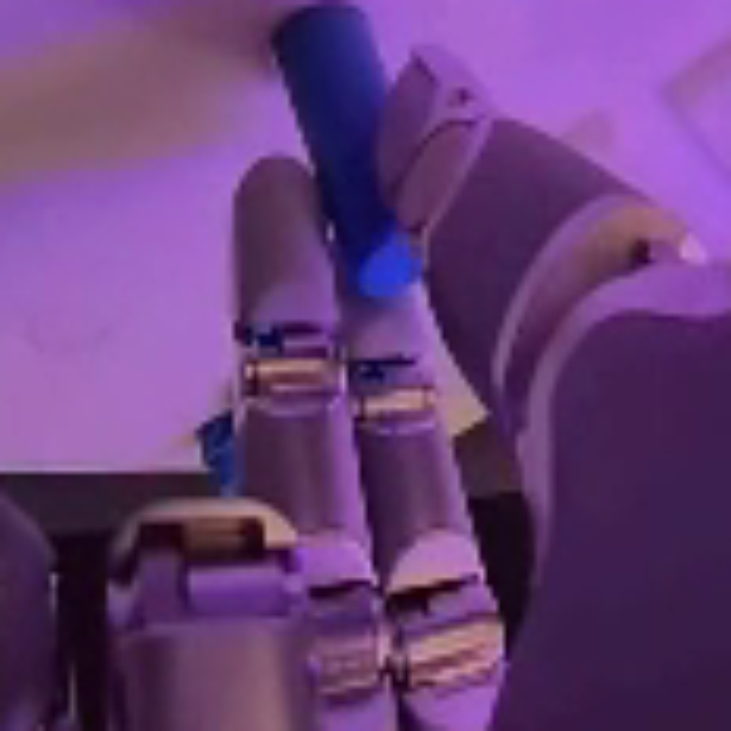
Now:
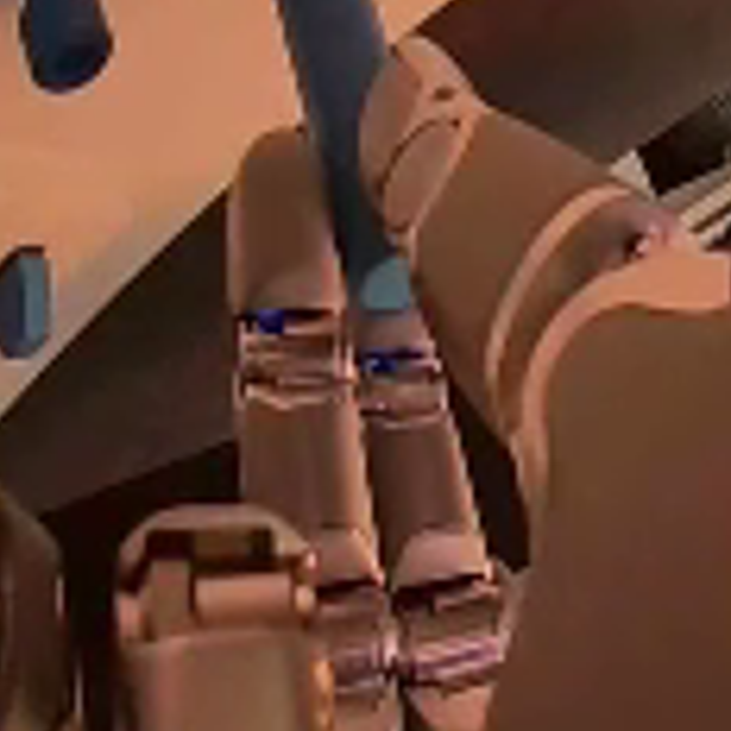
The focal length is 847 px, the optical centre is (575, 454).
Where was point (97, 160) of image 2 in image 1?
out of view
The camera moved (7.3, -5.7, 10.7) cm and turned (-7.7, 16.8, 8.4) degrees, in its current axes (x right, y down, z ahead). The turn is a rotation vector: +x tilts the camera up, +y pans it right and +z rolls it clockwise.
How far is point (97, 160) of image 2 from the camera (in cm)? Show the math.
In image 1: out of view, so can't triangulate
Estimated depth ≈ 17.8 cm
